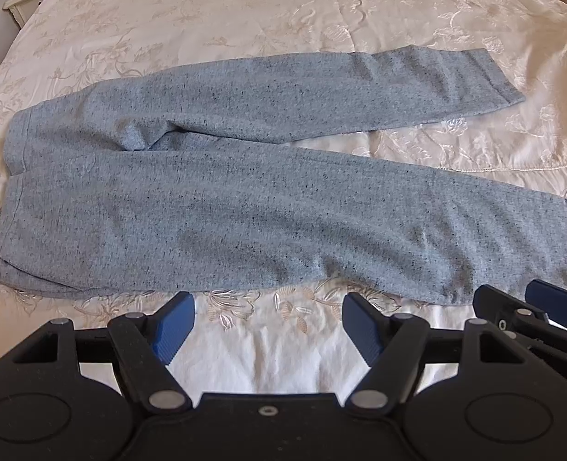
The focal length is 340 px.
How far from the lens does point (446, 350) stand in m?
0.090

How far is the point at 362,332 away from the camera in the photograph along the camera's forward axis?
119mm

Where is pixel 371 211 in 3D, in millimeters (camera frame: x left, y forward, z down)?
(-100, 382, -22)

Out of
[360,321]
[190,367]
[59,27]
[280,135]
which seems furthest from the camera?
[59,27]

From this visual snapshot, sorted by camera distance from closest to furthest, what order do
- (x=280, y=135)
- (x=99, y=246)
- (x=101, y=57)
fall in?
1. (x=99, y=246)
2. (x=280, y=135)
3. (x=101, y=57)

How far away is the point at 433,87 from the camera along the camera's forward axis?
18.91 inches

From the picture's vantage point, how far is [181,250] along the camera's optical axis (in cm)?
36.1

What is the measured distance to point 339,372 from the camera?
1.002 feet

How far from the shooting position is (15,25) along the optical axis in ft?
4.049

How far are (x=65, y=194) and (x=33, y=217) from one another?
0.060m

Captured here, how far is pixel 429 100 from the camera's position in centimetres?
45.9

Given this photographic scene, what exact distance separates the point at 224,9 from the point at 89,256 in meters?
0.547

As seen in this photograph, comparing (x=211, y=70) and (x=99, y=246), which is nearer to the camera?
(x=99, y=246)

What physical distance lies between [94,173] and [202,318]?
243 mm

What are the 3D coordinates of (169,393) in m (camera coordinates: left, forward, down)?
(0.023, 0.062, 0.033)

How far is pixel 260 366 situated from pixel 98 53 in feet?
2.081

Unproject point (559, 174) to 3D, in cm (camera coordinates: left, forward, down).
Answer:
(-43.3, 40.2, -8.3)

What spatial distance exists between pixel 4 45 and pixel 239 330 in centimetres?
202.2

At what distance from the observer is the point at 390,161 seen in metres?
0.417

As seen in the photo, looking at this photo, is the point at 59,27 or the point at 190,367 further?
the point at 59,27

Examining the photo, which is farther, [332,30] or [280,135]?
[332,30]

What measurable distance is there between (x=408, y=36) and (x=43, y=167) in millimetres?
655

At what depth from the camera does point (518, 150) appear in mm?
426
